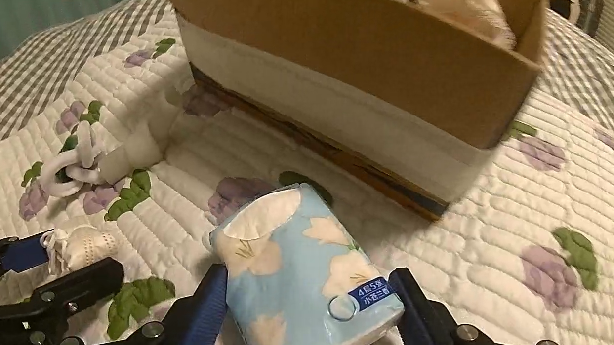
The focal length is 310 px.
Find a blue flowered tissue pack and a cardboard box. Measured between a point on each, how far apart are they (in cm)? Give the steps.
Blue flowered tissue pack: pixel (306, 279), depth ≈ 9.8 cm
Cardboard box: pixel (360, 22), depth ≈ 9.8 cm
Gap in the image plane ≈ 9.2 cm
Depth gap = 9.8 − 9.8 = 0.0 cm
Total distance = √(gap in the image plane² + depth gap²) = √(9.2² + 0.0²) = 9.2 cm
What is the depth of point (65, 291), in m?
0.10
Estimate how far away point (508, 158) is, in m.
0.18
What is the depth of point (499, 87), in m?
0.08
